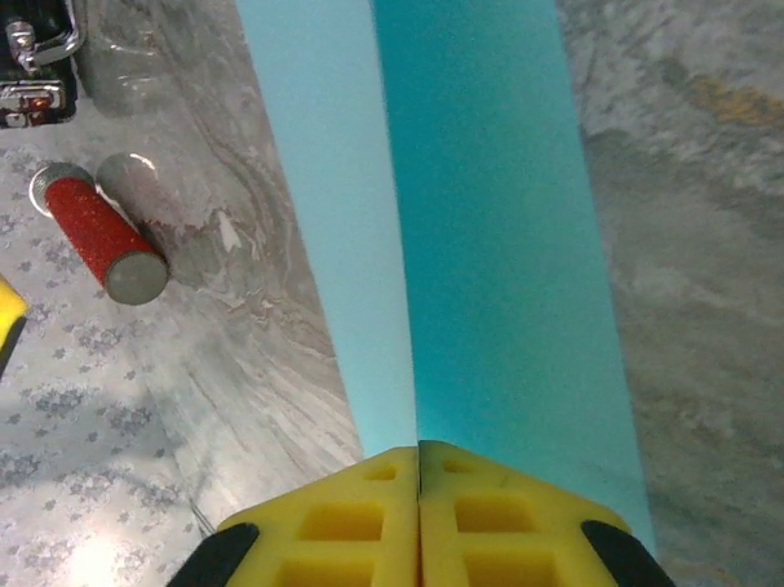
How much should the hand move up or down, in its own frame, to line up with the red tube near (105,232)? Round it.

5 centimeters down

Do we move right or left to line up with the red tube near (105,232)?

left

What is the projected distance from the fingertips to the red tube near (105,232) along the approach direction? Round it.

25 centimeters

